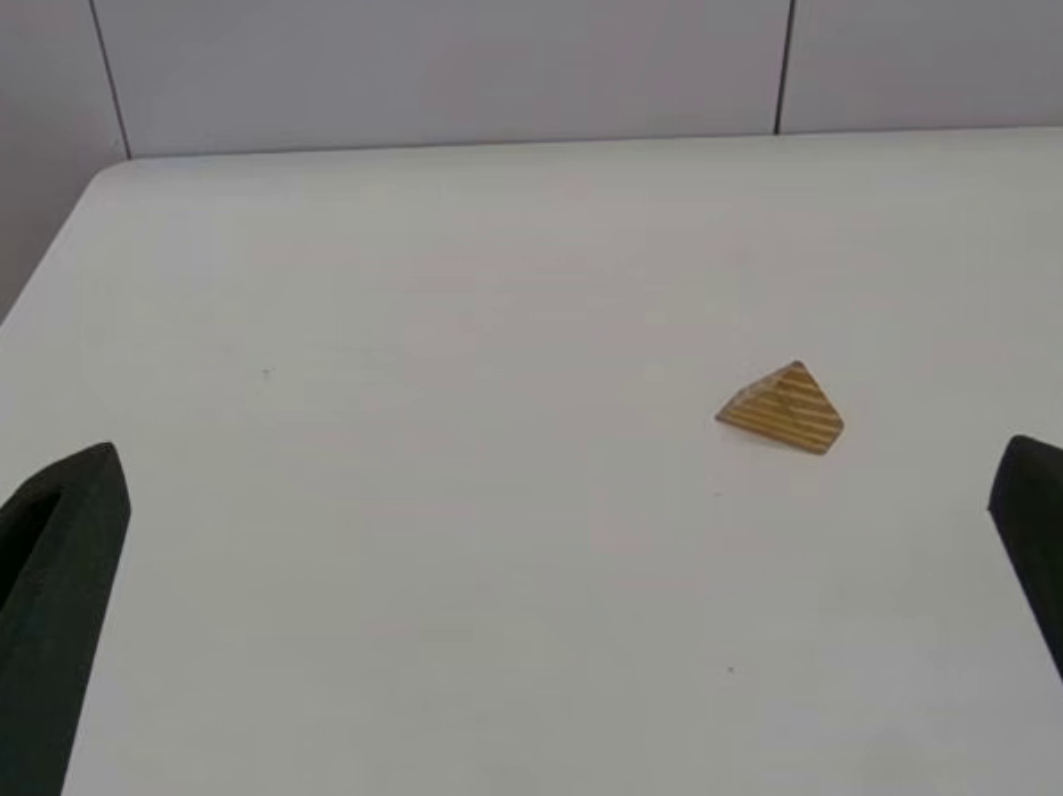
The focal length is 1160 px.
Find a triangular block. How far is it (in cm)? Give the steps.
Location: (781, 406)
Endpoints: (747, 387), (840, 419)
Size in pixels = √((840 - 747)² + (419 - 387)²) = 98 px
Actual size ≈ 4.0 cm
Depth = focal length · actual size / size in pixels = 1160 · 4.0 / 98 = 47.3 cm
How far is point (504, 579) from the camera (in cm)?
41.9
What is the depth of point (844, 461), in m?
0.463
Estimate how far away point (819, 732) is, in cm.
36.1
